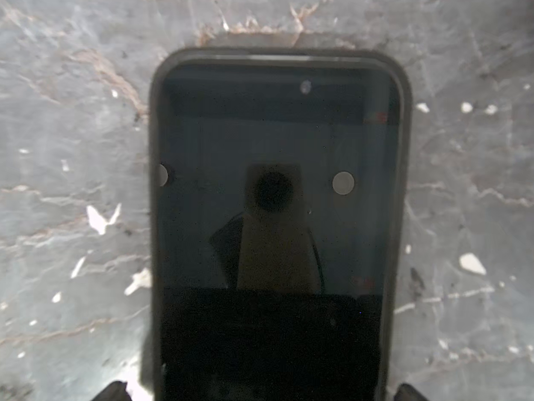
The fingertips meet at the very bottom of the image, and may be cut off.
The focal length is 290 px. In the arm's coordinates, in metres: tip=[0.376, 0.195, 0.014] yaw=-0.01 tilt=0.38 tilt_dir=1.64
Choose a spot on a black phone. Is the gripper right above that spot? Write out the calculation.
Black phone: at (275, 152)
Going straight down, the gripper lands at: (267, 388)
Error right in the image ≈ 0.002 m
Error up in the image ≈ 0.074 m
Image right, in the arm's axes = (cos(yaw), sin(yaw)) = (cos(-0.01), sin(-0.01)) = (1.000, -0.010)
Image up, in the arm's axes = (-sin(yaw), cos(yaw)) = (0.010, 1.000)
Move = error right × image right + error up × image up = 0.002 × (1.000, -0.010) + 0.074 × (0.010, 1.000) = (0.003, 0.074) m
Target = tip + move = (0.376, 0.195) + (0.003, 0.074) = (0.379, 0.269) m
Length of the move = √(0.003² + 0.074²) = 0.074 m
Lined up (within 0.02 m)? 0.074 ≥ 0.02, so no
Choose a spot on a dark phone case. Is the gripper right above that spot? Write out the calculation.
Dark phone case: at (156, 197)
Going straight down, the gripper lands at: (267, 388)
Error right in the image ≈ -0.037 m
Error up in the image ≈ 0.061 m
Image right, in the arm's axes = (cos(yaw), sin(yaw)) = (cos(-0.01), sin(-0.01)) = (1.000, -0.010)
Image up, in the arm's axes = (-sin(yaw), cos(yaw)) = (0.010, 1.000)
Move = error right × image right + error up × image up = -0.037 × (1.000, -0.010) + 0.061 × (0.010, 1.000) = (-0.036, 0.061) m
Target = tip + move = (0.376, 0.195) + (-0.036, 0.061) = (0.340, 0.256) m
Length of the move = √((-0.036)² + 0.061²) = 0.071 m
Lined up (within 0.02 m)? 0.071 ≥ 0.02, so no
